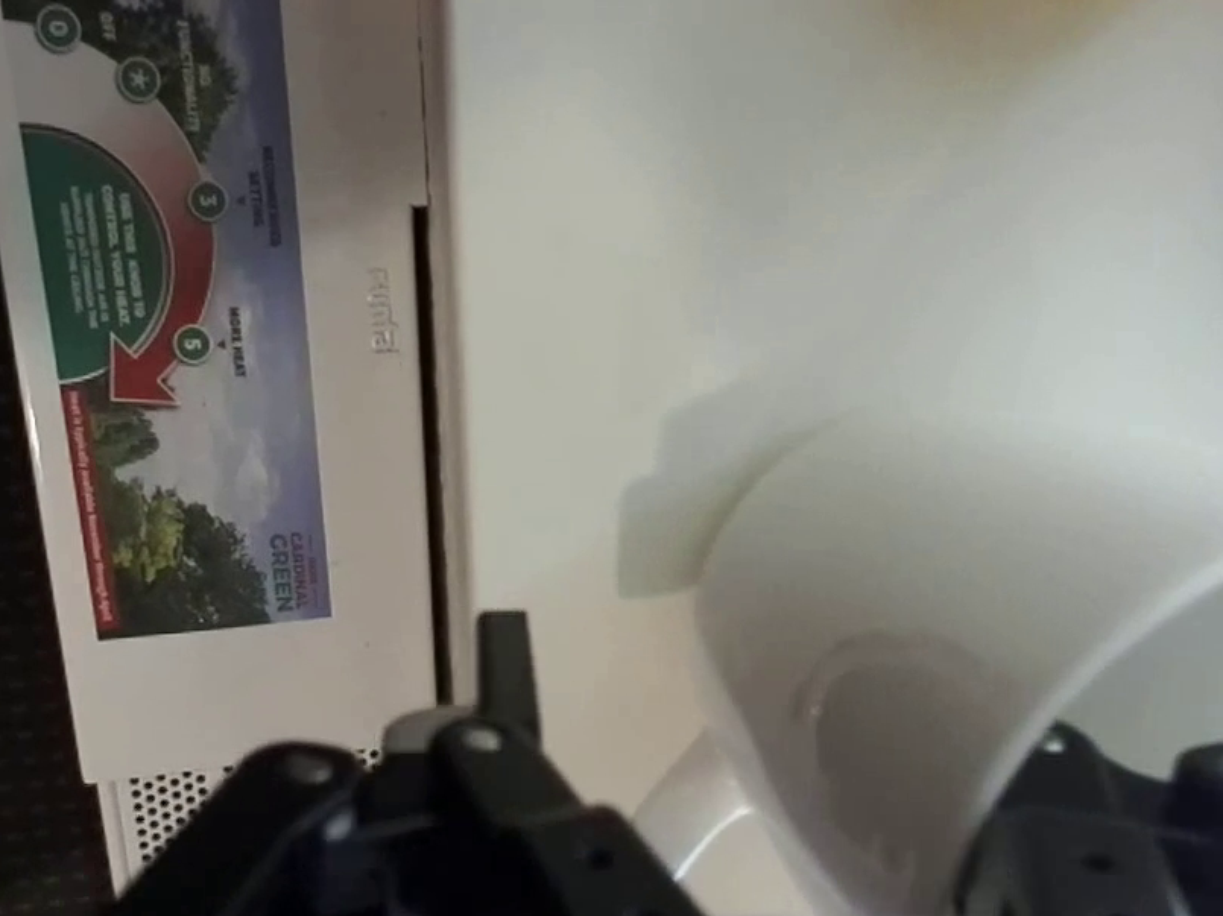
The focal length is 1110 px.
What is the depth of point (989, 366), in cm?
20.1
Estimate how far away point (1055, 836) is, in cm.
9.9
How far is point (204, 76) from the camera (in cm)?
31.1
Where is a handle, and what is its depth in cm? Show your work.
Pixel: (699, 795)
Edges: (663, 777), (720, 833)
Apparent span = √((720 − 663)² + (833 − 777)²) = 80 px
True span ≈ 1.5 cm
Distance from the camera = focal length × true span ÷ apparent span = 1110 × 1.5 ÷ 80 = 20.8 cm
